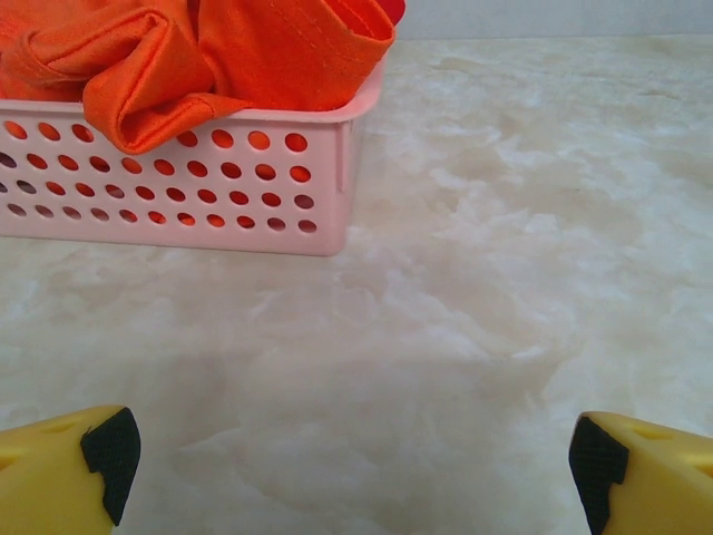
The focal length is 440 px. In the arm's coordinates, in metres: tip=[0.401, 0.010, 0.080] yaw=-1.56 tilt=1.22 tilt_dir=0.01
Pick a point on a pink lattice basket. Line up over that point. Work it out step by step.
Pink lattice basket: at (259, 178)
Going straight down, the gripper lands at: (349, 519)
Gap right in the picture: about -0.040 m
Gap up in the picture: about 0.114 m
Picture right, in the arm's axes = (cos(yaw), sin(yaw)) = (cos(-1.56), sin(-1.56)) = (0.011, -1.000)
Picture up, in the arm's axes = (-sin(yaw), cos(yaw)) = (1.000, 0.011)
Move = gap right * picture right + gap up * picture up = -0.040 * (0.011, -1.000) + 0.114 * (1.000, 0.011) = (0.114, 0.041) m
Target = tip + move = (0.401, 0.010) + (0.114, 0.041) = (0.515, 0.051) m
Length of the move = sqrt(0.114^2 + 0.041^2) = 0.121 m
Lined up to begin with (within 0.02 m)? 0.121 >= 0.02, so no
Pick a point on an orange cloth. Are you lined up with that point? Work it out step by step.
Orange cloth: at (154, 67)
Going straight down, the gripper lands at: (349, 519)
Gap right in the picture: about -0.063 m
Gap up in the picture: about 0.098 m
Picture right, in the arm's axes = (cos(yaw), sin(yaw)) = (cos(-1.56), sin(-1.56)) = (0.011, -1.000)
Picture up, in the arm's axes = (-sin(yaw), cos(yaw)) = (1.000, 0.011)
Move = gap right * picture right + gap up * picture up = -0.063 * (0.011, -1.000) + 0.098 * (1.000, 0.011) = (0.097, 0.064) m
Target = tip + move = (0.401, 0.010) + (0.097, 0.064) = (0.498, 0.074) m
Length of the move = sqrt(0.097^2 + 0.064^2) = 0.116 m
Lined up (within 0.02 m)? 0.116 >= 0.02, so no
